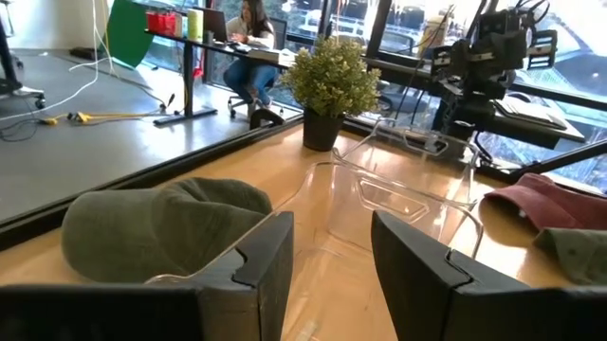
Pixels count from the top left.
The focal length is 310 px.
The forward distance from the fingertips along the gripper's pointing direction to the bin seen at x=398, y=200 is 20.5 cm.
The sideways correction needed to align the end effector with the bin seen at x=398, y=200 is 8.9 cm right.
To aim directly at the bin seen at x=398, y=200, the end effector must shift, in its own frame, down.
